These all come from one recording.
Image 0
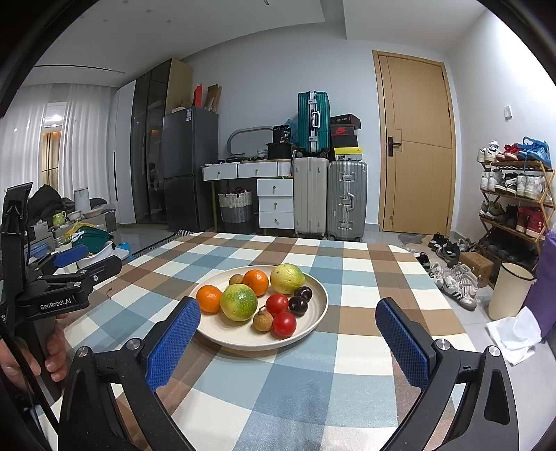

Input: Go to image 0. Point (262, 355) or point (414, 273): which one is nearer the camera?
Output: Point (262, 355).
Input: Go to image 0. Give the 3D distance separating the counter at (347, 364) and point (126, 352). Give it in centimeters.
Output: 21.1 centimeters.
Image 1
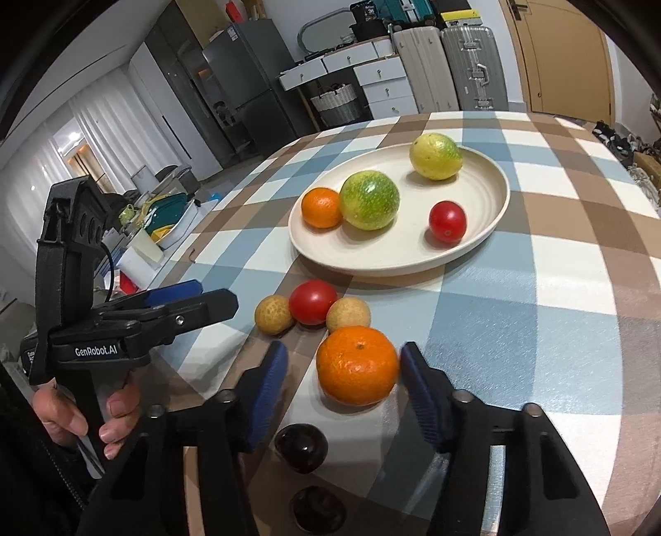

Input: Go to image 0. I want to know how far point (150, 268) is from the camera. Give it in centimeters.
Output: 41.6 centimeters.
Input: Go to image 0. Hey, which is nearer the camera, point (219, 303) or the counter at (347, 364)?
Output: The counter at (347, 364).
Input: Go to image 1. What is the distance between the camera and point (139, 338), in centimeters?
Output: 8.7 centimeters.
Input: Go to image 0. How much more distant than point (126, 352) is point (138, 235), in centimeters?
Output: 221.8 centimeters.
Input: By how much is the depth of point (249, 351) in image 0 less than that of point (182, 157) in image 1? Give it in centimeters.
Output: 248.7 centimeters.
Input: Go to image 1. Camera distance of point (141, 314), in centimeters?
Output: 10.0 centimeters.
